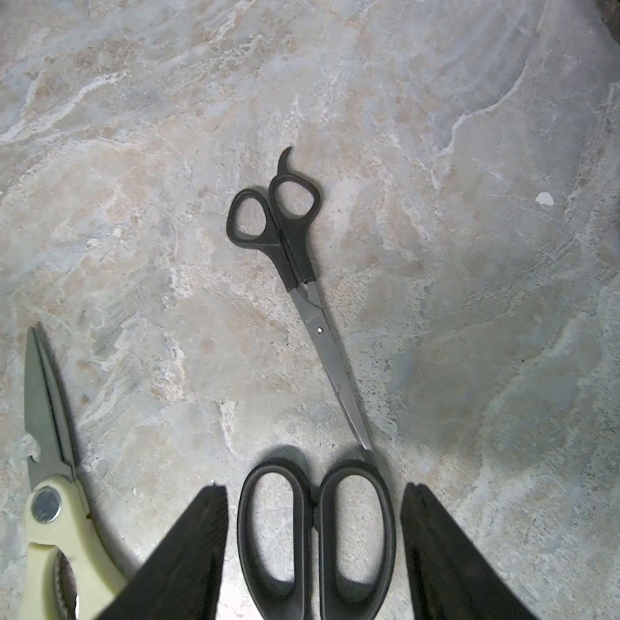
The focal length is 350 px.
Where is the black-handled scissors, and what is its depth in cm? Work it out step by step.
Pixel: (280, 599)
Edges: (237, 538), (394, 538)
Apparent span = 394 - 237 = 157 px
Physical span ≈ 7.1 cm
Depth = focal length · physical span / apparent span = 350 · 7.1 / 157 = 15.8 cm
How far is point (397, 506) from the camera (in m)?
0.16
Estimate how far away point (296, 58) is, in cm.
20.9
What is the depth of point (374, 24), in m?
0.21
